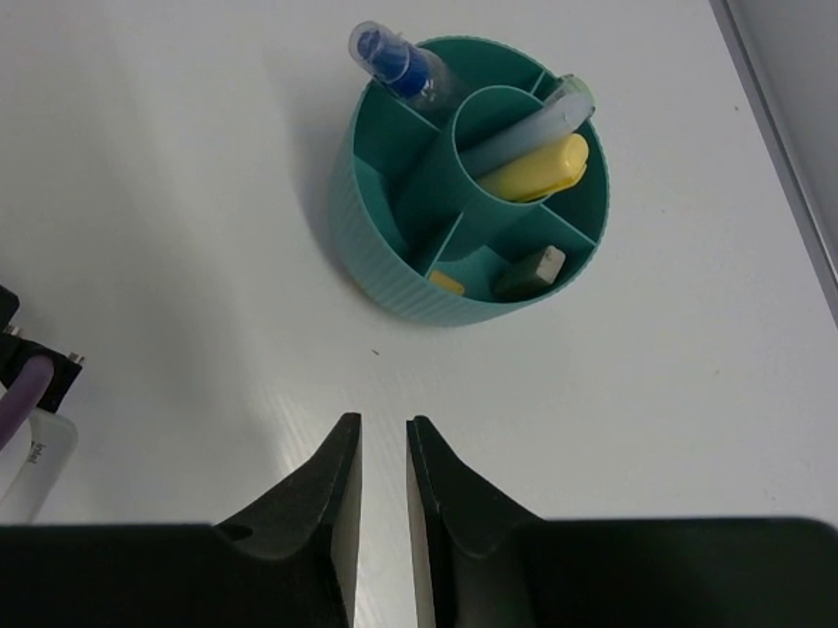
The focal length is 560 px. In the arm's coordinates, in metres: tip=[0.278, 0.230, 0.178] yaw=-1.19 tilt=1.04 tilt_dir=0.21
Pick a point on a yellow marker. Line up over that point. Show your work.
Yellow marker: at (548, 169)
Going straight down, the gripper lands at: (296, 436)
Offset right in the image ≈ 0.098 m
Offset up in the image ≈ 0.119 m
Image right, in the arm's axes = (cos(yaw), sin(yaw)) = (cos(-1.19), sin(-1.19)) = (0.372, -0.928)
Image up, in the arm's axes = (-sin(yaw), cos(yaw)) = (0.928, 0.372)
Move = offset right · image right + offset up · image up = 0.098 · (0.372, -0.928) + 0.119 · (0.928, 0.372) = (0.147, -0.047) m
New position = tip + move = (0.278, 0.230) + (0.147, -0.047) = (0.425, 0.183) m
Distance to move = √(0.147² + (-0.047)²) = 0.154 m
Already lined up (within 0.02 m)? 0.154 ≥ 0.02, so no
